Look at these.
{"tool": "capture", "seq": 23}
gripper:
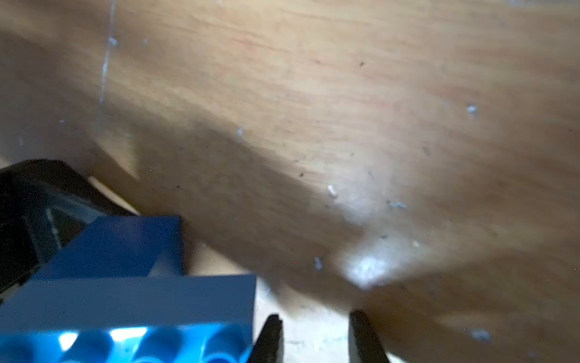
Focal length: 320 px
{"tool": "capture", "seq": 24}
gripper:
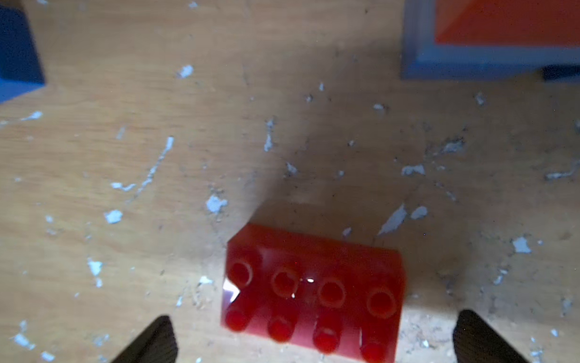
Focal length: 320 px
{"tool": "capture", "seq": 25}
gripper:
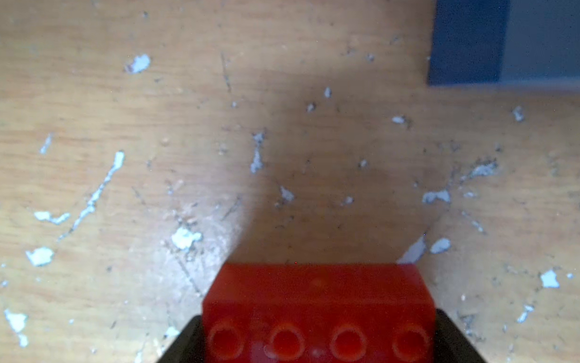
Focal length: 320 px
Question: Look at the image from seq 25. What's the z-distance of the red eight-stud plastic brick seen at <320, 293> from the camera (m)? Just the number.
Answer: 0.086

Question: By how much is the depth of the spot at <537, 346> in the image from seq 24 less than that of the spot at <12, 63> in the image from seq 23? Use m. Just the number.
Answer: 0.059

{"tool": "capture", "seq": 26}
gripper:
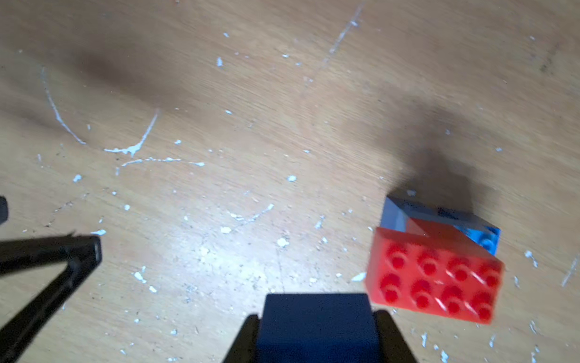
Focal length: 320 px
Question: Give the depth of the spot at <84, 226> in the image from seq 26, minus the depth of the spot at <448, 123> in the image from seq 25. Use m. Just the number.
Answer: 0.190

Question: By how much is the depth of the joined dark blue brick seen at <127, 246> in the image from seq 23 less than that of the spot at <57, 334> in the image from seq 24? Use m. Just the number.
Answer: 0.047

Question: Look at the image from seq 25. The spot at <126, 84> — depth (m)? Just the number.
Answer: 0.096

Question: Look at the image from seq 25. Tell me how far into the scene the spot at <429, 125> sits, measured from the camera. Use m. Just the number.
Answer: 0.092

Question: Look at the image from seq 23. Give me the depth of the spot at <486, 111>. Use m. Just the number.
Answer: 0.066

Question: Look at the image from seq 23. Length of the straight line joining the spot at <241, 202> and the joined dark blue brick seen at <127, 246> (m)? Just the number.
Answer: 0.044

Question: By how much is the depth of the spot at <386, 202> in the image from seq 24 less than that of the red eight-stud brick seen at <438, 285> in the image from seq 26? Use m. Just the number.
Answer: 0.040

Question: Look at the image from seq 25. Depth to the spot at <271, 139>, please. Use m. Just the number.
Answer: 0.097

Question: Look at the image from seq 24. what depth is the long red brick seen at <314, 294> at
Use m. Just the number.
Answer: 0.114

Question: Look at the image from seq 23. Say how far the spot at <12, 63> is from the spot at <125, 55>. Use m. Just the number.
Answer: 0.100

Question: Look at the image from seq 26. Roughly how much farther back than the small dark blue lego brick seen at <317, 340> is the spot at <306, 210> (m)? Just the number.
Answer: 0.196

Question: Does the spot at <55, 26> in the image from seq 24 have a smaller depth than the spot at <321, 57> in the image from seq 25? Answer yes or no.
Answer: No.

